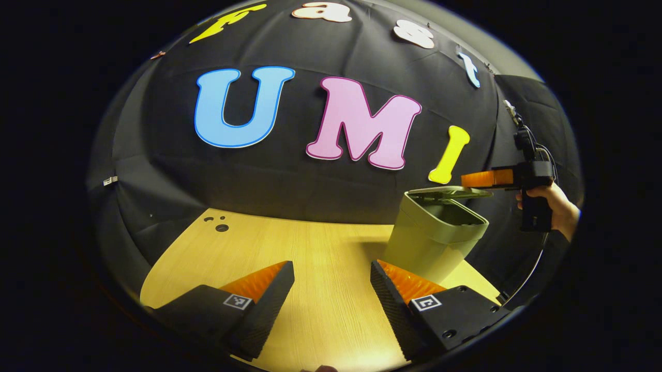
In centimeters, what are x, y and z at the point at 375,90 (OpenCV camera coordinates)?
(13.8, -36.1, 42.5)

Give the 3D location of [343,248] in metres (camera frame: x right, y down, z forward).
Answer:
(0.038, 0.226, 0.530)

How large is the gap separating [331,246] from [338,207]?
167 mm

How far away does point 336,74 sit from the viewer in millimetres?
381

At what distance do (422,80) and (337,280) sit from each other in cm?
80.9

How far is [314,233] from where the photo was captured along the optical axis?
58.9cm

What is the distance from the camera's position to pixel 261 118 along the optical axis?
398 mm

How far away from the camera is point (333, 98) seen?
41.9 cm

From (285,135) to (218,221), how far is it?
1.449 feet

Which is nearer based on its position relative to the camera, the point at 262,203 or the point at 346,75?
the point at 346,75

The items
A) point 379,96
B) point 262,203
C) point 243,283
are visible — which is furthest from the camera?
point 262,203

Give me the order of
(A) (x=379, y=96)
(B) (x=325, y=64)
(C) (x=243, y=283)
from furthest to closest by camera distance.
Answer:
(A) (x=379, y=96)
(B) (x=325, y=64)
(C) (x=243, y=283)

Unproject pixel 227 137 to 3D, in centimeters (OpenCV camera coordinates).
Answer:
(-31.2, -17.9, 39.8)

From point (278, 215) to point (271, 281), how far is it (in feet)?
1.725

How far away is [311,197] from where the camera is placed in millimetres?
578

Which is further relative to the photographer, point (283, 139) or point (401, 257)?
point (283, 139)

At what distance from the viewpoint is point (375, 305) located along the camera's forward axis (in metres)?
0.307

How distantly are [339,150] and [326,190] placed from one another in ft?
0.535

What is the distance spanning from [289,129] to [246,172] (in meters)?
0.212

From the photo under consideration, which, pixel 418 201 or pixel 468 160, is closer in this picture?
pixel 418 201

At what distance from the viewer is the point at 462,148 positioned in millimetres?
555

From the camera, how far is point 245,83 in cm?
33.3

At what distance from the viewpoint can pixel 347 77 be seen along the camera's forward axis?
392 mm
